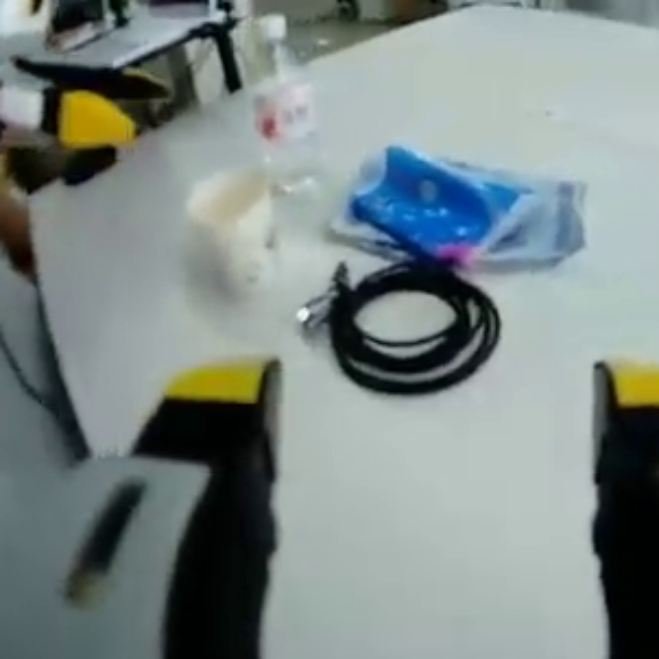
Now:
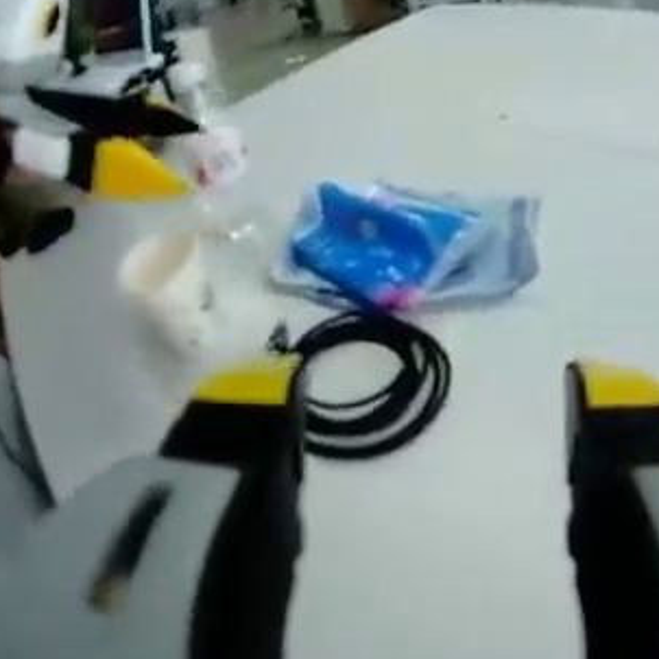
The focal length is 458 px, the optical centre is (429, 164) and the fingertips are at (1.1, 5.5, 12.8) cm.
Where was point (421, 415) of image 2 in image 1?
[471, 359]
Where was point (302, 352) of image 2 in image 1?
[358, 296]
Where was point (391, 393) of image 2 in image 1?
[446, 337]
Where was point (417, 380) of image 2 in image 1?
[469, 330]
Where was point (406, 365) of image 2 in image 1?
[459, 315]
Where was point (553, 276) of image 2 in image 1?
[597, 251]
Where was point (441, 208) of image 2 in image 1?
[496, 181]
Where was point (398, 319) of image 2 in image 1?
[454, 274]
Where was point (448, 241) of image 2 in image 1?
[506, 208]
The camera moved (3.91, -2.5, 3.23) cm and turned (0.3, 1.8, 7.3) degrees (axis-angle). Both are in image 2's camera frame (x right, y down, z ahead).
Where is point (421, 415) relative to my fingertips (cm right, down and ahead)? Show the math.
In image 1: (471, 359)
Lens distortion: too large to triangulate
Depth: about 23.2 cm
Right of the camera: about -0.5 cm
Down from the camera: about 14.3 cm
From the fingertips = (right, down, depth) - fingertips = (-0.5, 14.3, 23.2) - (1.1, 5.5, 12.8) = (-1.6, 8.8, 10.4) cm
Would the fingertips close on that exact spot? no
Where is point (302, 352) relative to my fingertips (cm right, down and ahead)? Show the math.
In image 1: (358, 296)
Lens distortion: too large to triangulate
Depth: about 28.1 cm
Right of the camera: about -8.5 cm
Down from the camera: about 12.6 cm
From the fingertips = (right, down, depth) - fingertips = (-8.5, 12.6, 28.1) - (1.1, 5.5, 12.8) = (-9.6, 7.1, 15.3) cm
Would the fingertips close on that exact spot? no
